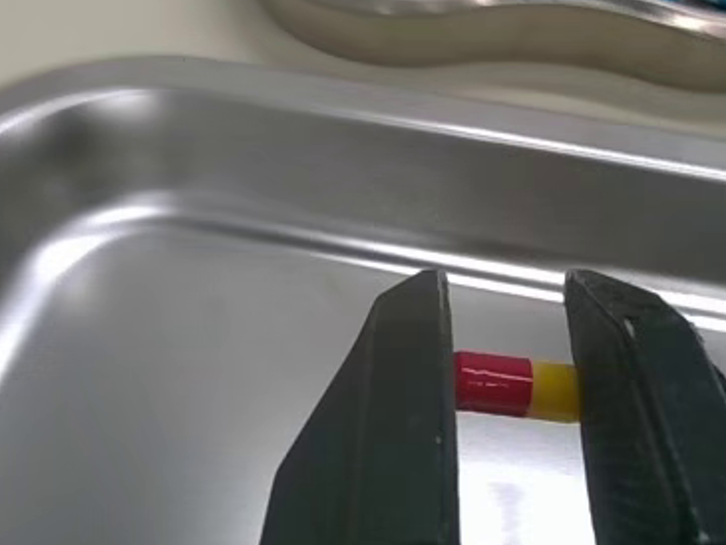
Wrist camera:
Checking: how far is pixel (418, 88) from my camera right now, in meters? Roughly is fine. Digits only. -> 0.19
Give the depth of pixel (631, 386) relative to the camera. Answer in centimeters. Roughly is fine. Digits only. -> 7
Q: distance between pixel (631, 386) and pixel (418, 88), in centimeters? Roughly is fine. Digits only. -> 13
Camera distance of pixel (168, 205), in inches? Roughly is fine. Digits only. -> 7
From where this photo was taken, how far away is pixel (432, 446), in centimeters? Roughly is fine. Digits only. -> 7
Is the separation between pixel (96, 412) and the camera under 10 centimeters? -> nope
